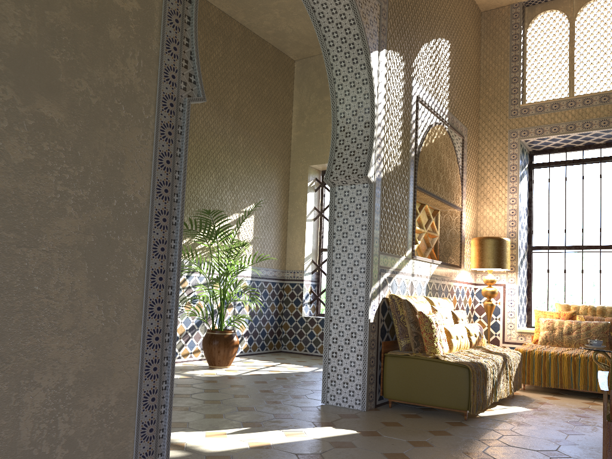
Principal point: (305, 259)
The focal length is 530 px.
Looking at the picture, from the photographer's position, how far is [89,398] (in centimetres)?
369

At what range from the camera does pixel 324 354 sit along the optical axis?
748cm

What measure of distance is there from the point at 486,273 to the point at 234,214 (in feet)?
19.2

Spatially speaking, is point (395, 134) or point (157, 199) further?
point (395, 134)

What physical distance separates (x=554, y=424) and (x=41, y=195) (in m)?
6.51

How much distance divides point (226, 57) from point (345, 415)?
8978 millimetres

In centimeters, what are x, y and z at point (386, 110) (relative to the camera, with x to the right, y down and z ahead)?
(117, -217, 770)

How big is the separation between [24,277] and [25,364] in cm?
55

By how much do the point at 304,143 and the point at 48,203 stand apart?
36.8 ft

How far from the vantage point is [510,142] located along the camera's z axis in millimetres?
11203

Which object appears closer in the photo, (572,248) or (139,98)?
(139,98)

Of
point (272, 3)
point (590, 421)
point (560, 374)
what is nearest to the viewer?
point (590, 421)

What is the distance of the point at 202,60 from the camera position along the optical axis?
1168cm

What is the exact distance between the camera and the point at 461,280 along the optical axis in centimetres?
1055

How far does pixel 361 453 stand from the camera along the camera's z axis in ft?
16.9

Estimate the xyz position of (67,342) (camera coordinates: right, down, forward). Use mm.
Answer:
(-1605, 563, 3557)

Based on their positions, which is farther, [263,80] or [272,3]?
[263,80]

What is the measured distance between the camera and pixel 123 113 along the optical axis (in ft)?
12.9

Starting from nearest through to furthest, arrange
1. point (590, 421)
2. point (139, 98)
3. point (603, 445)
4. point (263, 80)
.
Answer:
point (139, 98)
point (603, 445)
point (590, 421)
point (263, 80)

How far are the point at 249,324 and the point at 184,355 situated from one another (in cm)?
217

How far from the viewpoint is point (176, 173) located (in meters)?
4.37

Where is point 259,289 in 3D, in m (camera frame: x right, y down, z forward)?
(-1.17, 0.77, 13.31)

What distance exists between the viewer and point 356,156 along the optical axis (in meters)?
7.40
